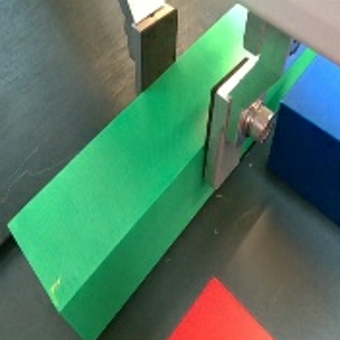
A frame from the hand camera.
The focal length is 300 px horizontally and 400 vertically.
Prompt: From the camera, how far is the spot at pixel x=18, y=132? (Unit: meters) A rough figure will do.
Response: 0.16

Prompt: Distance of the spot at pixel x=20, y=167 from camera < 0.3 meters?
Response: yes

